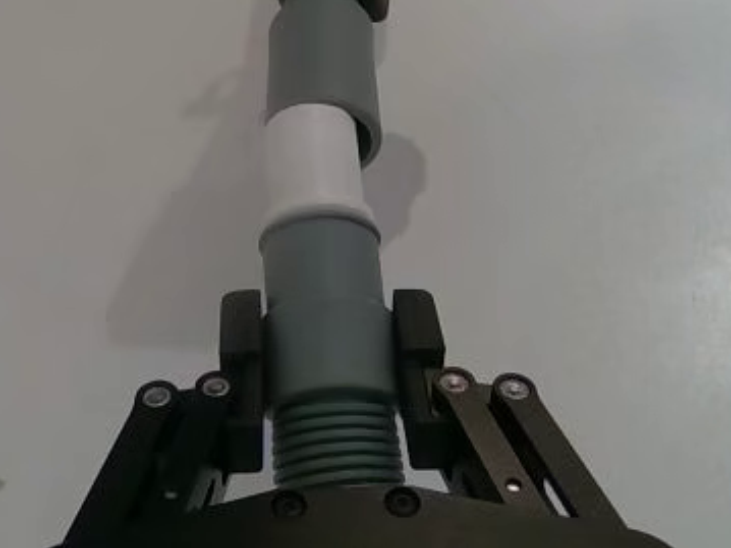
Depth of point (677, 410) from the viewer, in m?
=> It's 0.248 meters away.
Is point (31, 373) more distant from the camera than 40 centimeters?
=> no
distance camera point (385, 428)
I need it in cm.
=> Close to 14.6 centimeters.
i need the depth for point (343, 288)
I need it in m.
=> Point (343, 288) sits about 0.156 meters away.
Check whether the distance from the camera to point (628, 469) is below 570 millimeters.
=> yes
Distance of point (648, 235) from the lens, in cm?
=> The depth is 28.3 centimeters.
